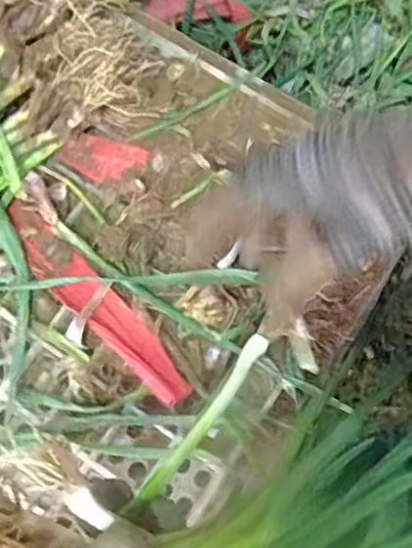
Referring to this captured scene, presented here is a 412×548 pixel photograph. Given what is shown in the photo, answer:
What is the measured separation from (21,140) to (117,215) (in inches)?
3.40

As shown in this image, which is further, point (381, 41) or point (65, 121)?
point (381, 41)

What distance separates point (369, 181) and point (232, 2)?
0.608 metres

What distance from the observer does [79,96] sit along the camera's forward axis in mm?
482

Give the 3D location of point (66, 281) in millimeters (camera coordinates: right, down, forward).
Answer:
(-99, 5, 481)

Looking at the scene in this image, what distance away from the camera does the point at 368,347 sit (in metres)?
0.760

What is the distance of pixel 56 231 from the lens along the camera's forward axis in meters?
0.489

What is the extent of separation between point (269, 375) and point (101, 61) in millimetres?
259

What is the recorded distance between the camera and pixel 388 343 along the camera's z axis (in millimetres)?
761

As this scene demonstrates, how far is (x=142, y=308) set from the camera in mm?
467

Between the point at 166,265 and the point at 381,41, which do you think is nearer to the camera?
the point at 166,265

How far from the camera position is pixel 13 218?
1.631 feet

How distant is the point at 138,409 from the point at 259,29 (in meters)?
0.549

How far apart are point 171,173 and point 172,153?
0.051 ft

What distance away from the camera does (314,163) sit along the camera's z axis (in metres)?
0.289

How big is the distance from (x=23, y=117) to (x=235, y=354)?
0.230 meters

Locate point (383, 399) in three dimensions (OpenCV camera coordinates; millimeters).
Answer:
(207, 146, 750)

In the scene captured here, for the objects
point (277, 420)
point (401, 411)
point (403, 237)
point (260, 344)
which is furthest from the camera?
point (401, 411)

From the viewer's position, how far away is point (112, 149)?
508mm

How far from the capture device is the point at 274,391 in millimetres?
449

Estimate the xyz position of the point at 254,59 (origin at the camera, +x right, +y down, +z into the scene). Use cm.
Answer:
(6.3, -27.4, 83.2)

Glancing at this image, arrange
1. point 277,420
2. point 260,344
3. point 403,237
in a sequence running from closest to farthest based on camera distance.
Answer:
point 403,237
point 260,344
point 277,420

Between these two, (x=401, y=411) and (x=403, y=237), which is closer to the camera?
(x=403, y=237)
